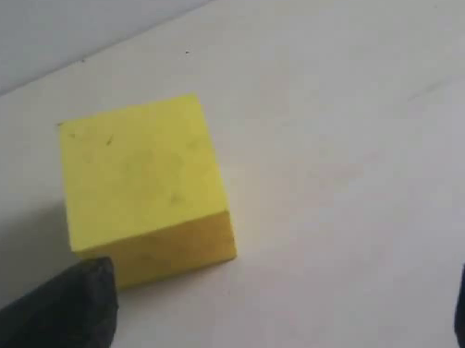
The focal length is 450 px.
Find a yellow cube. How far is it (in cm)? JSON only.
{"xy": [146, 204], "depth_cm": 17.9}
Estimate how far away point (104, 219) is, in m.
0.175
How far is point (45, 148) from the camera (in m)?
0.255
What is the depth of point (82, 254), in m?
0.172
